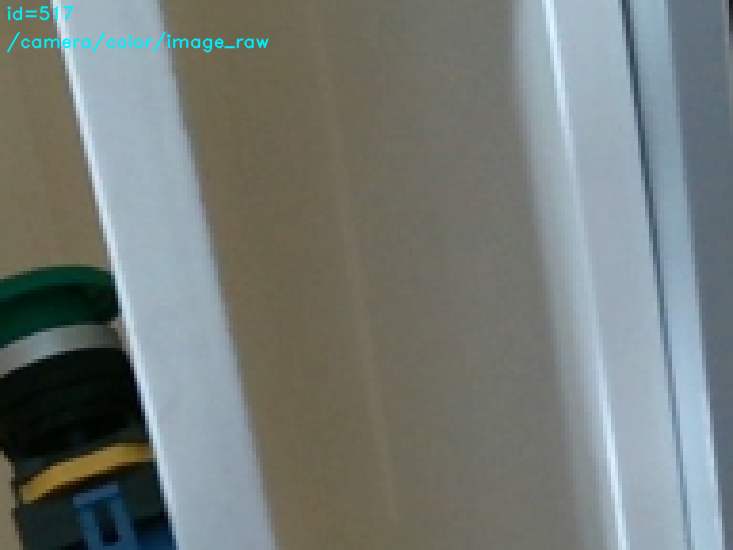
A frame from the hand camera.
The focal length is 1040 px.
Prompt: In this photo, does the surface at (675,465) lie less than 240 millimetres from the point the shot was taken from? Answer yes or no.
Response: Yes.

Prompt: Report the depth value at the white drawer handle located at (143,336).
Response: Looks like 128 millimetres.

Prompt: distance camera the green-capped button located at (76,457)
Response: About 189 millimetres from the camera.

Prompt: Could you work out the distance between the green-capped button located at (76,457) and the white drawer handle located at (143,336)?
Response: About 70 millimetres.

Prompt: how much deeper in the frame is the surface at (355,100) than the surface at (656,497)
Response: I'd say 64 millimetres.

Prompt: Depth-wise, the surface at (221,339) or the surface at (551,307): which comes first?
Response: The surface at (221,339), it seems.

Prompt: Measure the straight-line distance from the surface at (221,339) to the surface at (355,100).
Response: That's roughly 106 millimetres.

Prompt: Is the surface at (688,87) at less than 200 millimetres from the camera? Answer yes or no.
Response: Yes.

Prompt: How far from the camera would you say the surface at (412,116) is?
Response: 203 millimetres from the camera.

